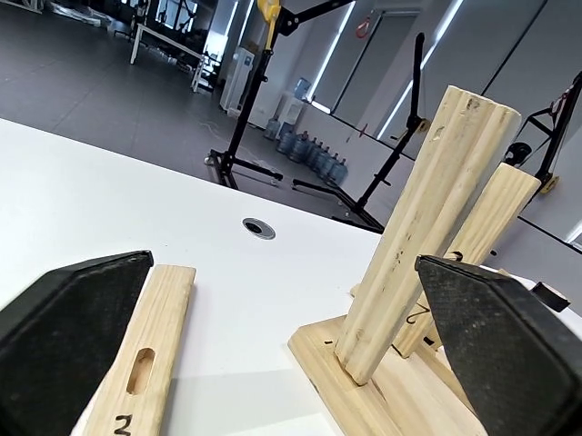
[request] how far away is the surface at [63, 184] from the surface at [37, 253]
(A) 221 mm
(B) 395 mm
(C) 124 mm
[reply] C
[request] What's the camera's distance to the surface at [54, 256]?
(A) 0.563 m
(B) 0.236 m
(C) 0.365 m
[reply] B
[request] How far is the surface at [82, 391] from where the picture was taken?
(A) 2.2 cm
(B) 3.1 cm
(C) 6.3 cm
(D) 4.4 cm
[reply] C
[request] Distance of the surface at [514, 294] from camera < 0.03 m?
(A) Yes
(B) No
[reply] B
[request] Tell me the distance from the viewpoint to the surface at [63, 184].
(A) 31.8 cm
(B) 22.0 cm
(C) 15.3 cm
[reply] A
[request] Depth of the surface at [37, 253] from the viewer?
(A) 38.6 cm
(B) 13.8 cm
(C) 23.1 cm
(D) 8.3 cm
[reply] C
